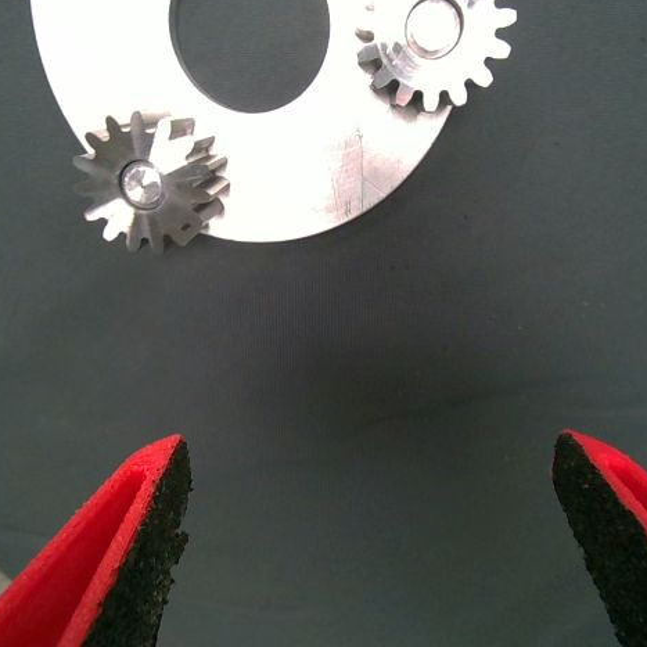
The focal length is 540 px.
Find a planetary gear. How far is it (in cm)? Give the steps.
Position in the image: (446, 43)
Edge pixels: (365, 47), (509, 47)
Apparent span = 509 - 365 = 144 px
True span ~ 4.2 cm
Distance = focal length * true span / apparent span = 540 * 4.2 / 144 = 15.8 cm
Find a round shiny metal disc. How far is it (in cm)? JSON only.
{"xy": [316, 161], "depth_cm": 17.5}
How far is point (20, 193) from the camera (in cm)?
18.8
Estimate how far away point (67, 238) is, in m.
0.196
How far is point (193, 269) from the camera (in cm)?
20.0
